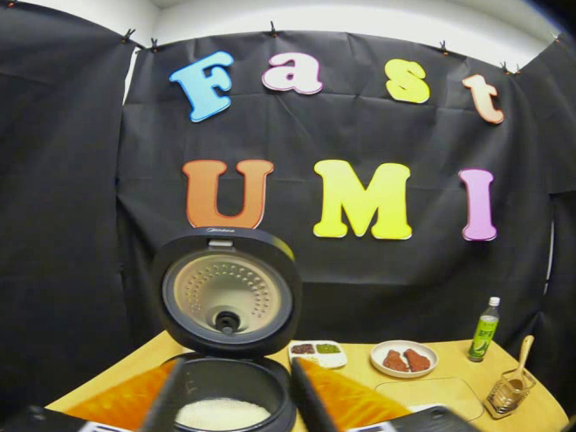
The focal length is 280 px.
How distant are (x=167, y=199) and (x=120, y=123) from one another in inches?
18.47

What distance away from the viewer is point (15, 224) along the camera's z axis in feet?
1.819

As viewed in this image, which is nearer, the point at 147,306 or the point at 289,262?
the point at 289,262

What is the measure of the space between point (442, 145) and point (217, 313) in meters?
1.104

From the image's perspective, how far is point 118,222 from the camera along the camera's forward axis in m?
0.970

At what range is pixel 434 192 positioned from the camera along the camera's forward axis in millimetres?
989

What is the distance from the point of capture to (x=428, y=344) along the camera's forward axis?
2.581 ft

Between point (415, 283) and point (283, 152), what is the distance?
29.42 inches

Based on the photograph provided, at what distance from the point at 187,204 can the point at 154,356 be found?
637mm

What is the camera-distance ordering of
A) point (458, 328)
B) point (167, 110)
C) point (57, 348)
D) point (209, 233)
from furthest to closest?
point (167, 110)
point (458, 328)
point (57, 348)
point (209, 233)

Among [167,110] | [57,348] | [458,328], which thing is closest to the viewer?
[57,348]

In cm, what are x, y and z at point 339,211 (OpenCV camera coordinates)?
(18.6, -2.0, 100.0)

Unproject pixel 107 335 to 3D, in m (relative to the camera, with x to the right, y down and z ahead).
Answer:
(-0.705, 0.532, 0.839)

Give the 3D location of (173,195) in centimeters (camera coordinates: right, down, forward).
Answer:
(-44.0, -9.5, 101.2)

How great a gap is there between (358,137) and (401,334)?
0.873m

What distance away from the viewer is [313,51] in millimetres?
1069

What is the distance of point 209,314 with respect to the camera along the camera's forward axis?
1.327ft

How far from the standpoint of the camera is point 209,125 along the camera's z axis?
105.7cm

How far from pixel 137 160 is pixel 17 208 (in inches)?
21.31

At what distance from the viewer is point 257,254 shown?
0.366m

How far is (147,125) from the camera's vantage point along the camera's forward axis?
103.0 cm

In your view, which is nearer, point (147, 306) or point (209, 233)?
point (209, 233)

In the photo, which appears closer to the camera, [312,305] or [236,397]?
[236,397]
